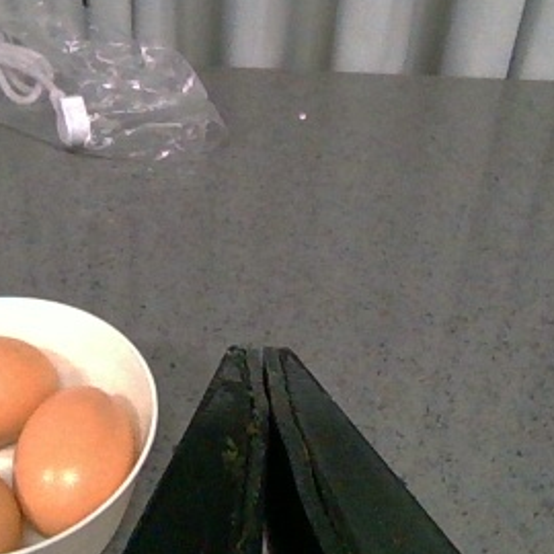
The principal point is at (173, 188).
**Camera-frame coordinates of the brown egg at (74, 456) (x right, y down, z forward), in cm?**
(-3.2, 8.8, 26.7)

